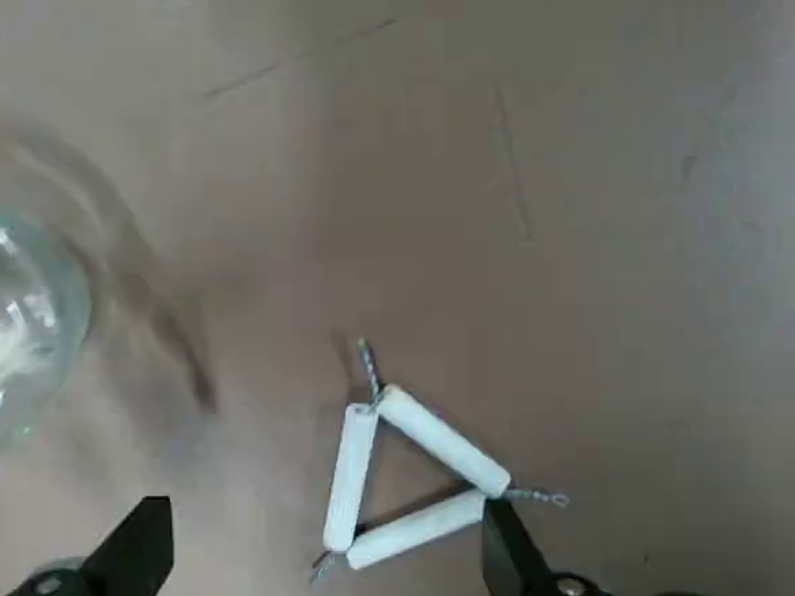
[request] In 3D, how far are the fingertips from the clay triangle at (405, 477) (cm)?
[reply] About 4.7 centimeters from the clay triangle at (405, 477).
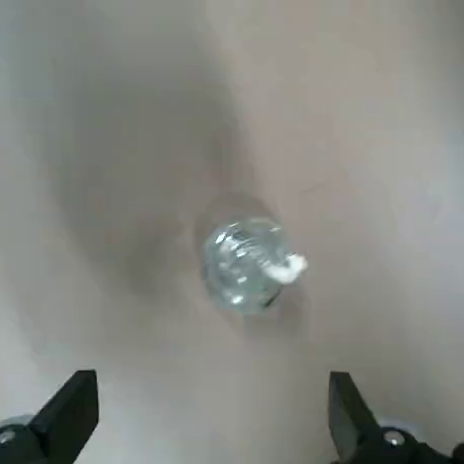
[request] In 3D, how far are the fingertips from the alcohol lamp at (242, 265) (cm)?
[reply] About 20.6 centimeters from the alcohol lamp at (242, 265).
